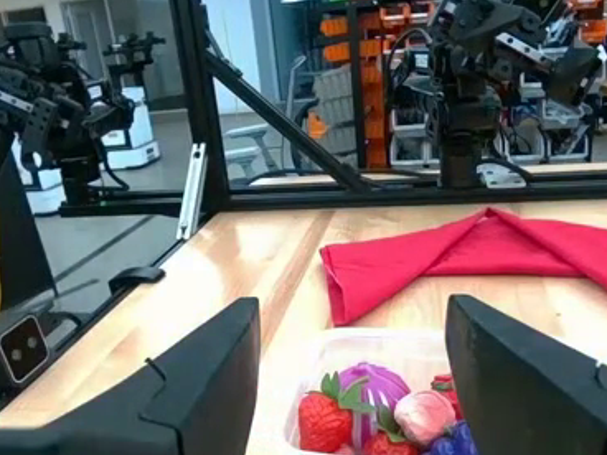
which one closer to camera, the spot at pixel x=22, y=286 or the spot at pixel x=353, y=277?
The spot at pixel x=353, y=277.
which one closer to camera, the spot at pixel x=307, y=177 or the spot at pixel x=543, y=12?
The spot at pixel x=543, y=12.
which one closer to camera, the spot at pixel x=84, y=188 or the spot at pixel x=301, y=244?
The spot at pixel x=301, y=244.
